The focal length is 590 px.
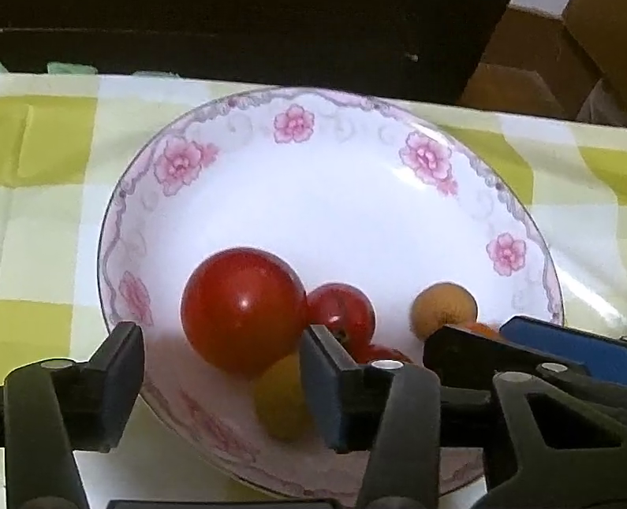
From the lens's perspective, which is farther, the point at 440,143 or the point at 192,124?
the point at 440,143

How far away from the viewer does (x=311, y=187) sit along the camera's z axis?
0.872 feet

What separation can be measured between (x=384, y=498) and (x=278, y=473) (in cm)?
11.6

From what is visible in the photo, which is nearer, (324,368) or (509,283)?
(324,368)

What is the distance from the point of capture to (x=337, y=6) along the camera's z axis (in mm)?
344

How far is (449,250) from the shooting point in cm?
26.5

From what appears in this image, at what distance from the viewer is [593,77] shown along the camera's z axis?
32.82 inches

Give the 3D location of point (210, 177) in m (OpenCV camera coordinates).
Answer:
(-0.043, -0.033, 0.247)

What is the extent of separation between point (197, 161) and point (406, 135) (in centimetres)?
9.9

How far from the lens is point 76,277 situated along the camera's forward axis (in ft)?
0.727

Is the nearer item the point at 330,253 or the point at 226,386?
the point at 226,386

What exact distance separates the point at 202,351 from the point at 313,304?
1.68 inches

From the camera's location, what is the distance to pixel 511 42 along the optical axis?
35.64 inches

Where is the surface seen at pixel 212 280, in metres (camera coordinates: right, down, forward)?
(-0.033, 0.008, 0.190)

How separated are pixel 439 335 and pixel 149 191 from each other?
0.121 metres

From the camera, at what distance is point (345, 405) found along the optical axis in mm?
113

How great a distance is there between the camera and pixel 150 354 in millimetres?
187
